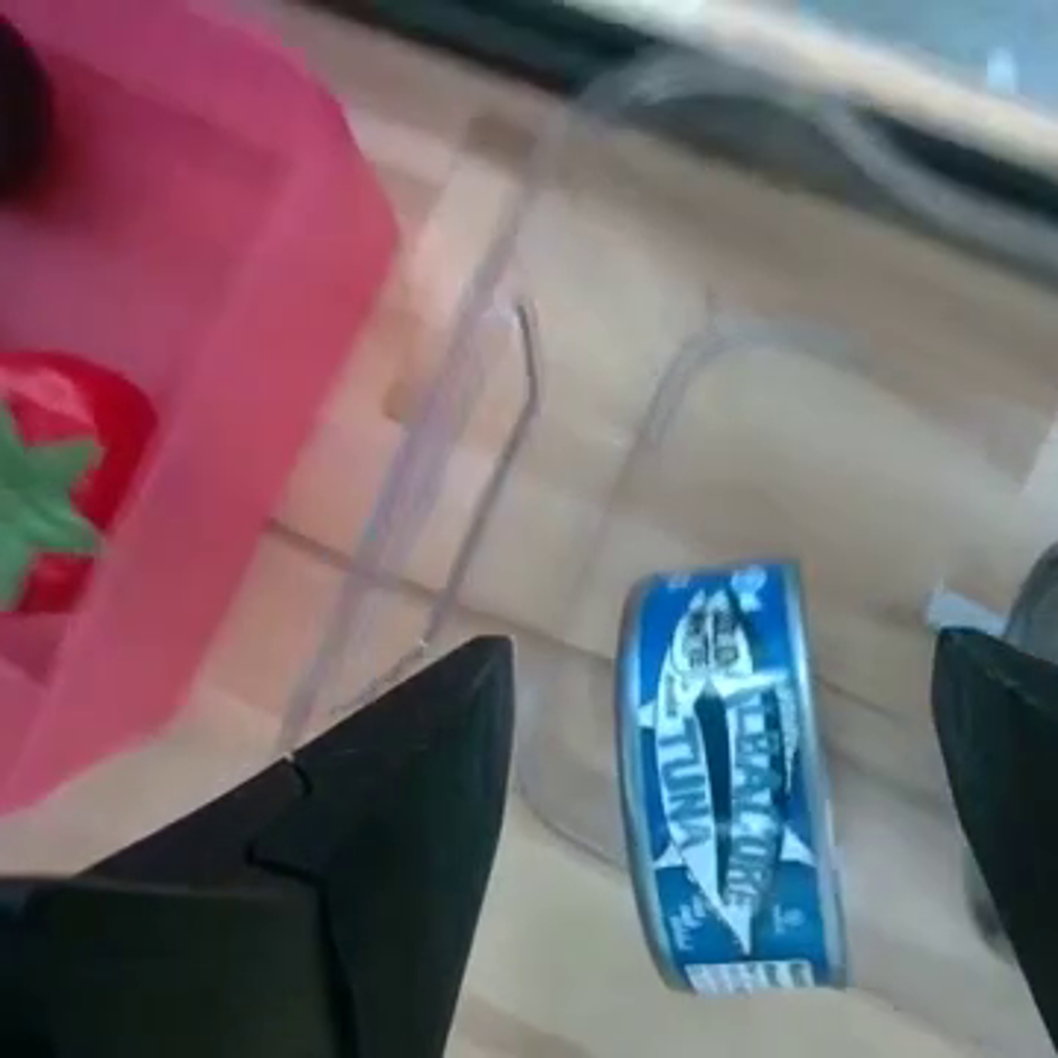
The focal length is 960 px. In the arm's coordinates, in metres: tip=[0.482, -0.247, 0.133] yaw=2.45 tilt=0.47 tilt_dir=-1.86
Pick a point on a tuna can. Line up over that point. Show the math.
Tuna can: pixel (721, 747)
Spot straight below the gripper: (781, 648)
Offset right in the picture ~ -0.009 m
Offset up in the picture ~ -0.017 m
Picture right, in the arm's axes = (cos(yaw), sin(yaw)) = (cos(2.45), sin(2.45)) = (-0.770, 0.638)
Picture up, in the arm's axes = (-sin(yaw), cos(yaw)) = (-0.638, -0.770)
Move = offset right * picture right + offset up * picture up = -0.009 * (-0.770, 0.638) + (-0.017) * (-0.638, -0.770) = (0.018, 0.007) m
New position = tip + move = (0.482, -0.247) + (0.018, 0.007) = (0.500, -0.240) m
Distance to move = sqrt(0.018**2 + 0.007**2) = 0.019 m
Lined up before moving (within 0.02 m)? 0.019 < 0.02, so yes
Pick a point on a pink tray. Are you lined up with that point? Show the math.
Pink tray: pixel (183, 263)
Spot straight below the gripper: (781, 648)
Offset right in the picture ~ -0.168 m
Offset up in the picture ~ 0.099 m
Picture right, in the arm's axes = (cos(yaw), sin(yaw)) = (cos(2.45), sin(2.45)) = (-0.770, 0.638)
Picture up, in the arm's axes = (-sin(yaw), cos(yaw)) = (-0.638, -0.770)
Move = offset right * picture right + offset up * picture up = -0.168 * (-0.770, 0.638) + 0.099 * (-0.638, -0.770) = (0.066, -0.183) m
New position = tip + move = (0.482, -0.247) + (0.066, -0.183) = (0.548, -0.430) m
Distance to move = sqrt(0.066**2 + (-0.183)**2) = 0.195 m
Lined up (within 0.02 m)? 0.195 >= 0.02, so no
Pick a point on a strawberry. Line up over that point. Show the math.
Strawberry: pixel (1, 454)
Spot straight below the gripper: (781, 648)
Offset right in the picture ~ -0.171 m
Offset up in the picture ~ 0.039 m
Picture right, in the arm's axes = (cos(yaw), sin(yaw)) = (cos(2.45), sin(2.45)) = (-0.770, 0.638)
Picture up, in the arm's axes = (-sin(yaw), cos(yaw)) = (-0.638, -0.770)
Move = offset right * picture right + offset up * picture up = -0.171 * (-0.770, 0.638) + 0.039 * (-0.638, -0.770) = (0.107, -0.139) m
New position = tip + move = (0.482, -0.247) + (0.107, -0.139) = (0.589, -0.386) m
Distance to move = sqrt(0.107**2 + (-0.139)**2) = 0.175 m
Lined up before moving (within 0.02 m)? 0.175 >= 0.02, so no
